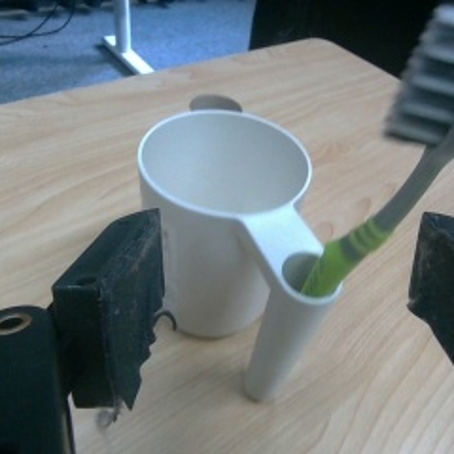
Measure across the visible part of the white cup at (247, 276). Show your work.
True size: about 13.6 cm
Endpoints: (207, 111), (275, 392)
Apparent size = sqrt((275 - 207)^2 + (392 - 111)^2) = 289 px
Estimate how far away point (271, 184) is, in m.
0.21
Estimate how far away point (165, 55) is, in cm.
173.3
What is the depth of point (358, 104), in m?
0.44
